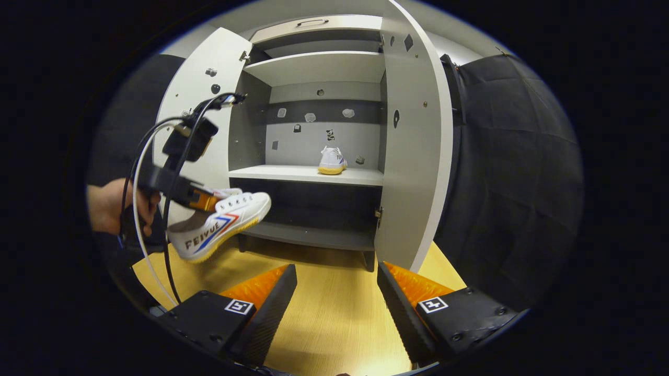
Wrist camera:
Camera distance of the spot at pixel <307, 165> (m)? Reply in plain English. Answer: The spot at pixel <307, 165> appears at a camera distance of 0.709m.
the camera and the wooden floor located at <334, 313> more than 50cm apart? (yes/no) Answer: No.
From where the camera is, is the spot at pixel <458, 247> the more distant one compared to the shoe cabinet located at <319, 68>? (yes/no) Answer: Yes.
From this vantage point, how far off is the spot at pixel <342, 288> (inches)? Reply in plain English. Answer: From where the picture was taken, the spot at pixel <342, 288> is about 16.0in away.
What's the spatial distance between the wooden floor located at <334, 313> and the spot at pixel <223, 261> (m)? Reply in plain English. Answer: The distance of the wooden floor located at <334, 313> from the spot at pixel <223, 261> is about 0.438m.
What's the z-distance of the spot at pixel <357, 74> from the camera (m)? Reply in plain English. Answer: The spot at pixel <357, 74> has a depth from the camera of 0.499m.
